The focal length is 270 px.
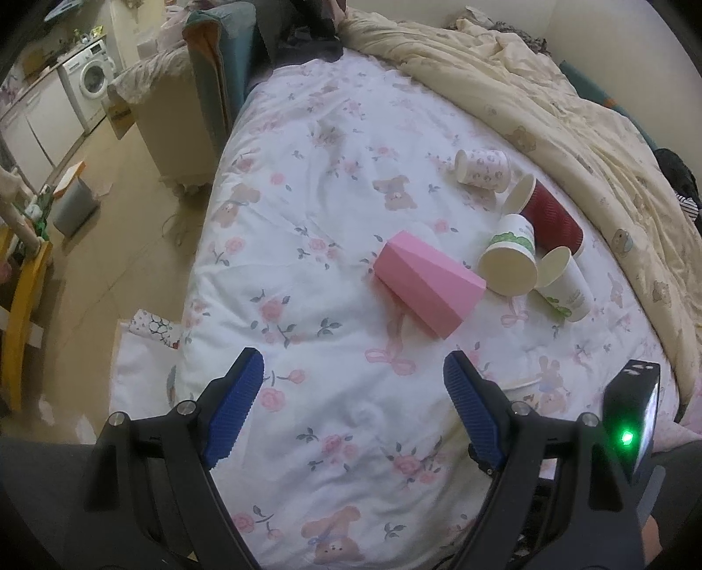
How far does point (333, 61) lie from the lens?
530mm

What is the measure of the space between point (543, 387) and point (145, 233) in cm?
117.5

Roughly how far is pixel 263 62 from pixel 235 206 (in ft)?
1.25

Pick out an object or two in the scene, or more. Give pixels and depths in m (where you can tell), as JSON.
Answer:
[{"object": "white cup", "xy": [566, 287], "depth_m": 0.239}, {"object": "red ribbed cup", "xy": [551, 217], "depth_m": 0.278}, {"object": "beige duvet", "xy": [549, 110]}, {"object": "patterned cup", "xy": [483, 169], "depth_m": 0.323}, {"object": "green-leaf cup", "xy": [511, 259], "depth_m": 0.240}, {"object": "green light", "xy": [628, 435]}]

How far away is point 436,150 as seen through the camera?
388mm

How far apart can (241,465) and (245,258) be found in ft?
0.60

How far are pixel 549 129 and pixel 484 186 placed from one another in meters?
0.28

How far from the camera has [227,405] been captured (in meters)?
0.08

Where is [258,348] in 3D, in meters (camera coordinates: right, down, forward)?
(-0.081, 0.058, 0.219)

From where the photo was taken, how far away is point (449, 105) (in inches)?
18.88

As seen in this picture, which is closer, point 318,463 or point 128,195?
point 318,463

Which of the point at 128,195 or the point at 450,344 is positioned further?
the point at 128,195

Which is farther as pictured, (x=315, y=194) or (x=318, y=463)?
(x=315, y=194)

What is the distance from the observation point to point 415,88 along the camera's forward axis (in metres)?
0.50

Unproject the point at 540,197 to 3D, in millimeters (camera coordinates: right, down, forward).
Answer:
(241, -107, 273)

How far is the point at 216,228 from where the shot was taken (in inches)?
10.08

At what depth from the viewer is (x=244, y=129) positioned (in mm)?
336

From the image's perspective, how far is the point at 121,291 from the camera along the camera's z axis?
2.236 feet
